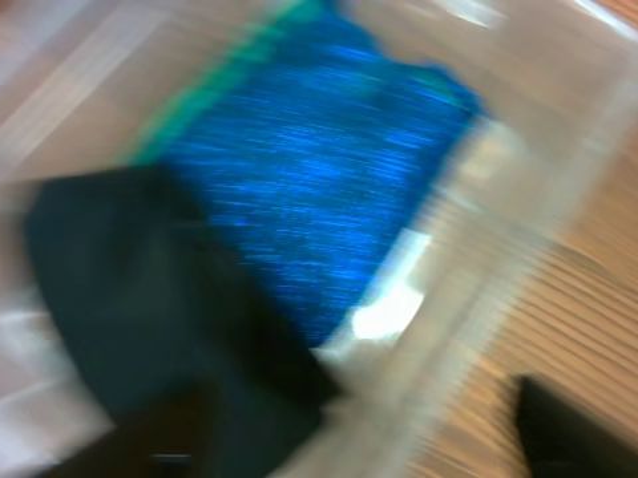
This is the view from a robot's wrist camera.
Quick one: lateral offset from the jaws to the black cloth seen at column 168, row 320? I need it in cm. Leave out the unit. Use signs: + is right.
-11.4
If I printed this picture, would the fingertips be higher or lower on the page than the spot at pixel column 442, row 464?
higher
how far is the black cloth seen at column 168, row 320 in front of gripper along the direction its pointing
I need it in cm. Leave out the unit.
14.0
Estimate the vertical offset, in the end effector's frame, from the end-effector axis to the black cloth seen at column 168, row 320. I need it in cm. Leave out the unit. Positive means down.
8.0
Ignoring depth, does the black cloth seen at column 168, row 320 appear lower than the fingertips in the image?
no
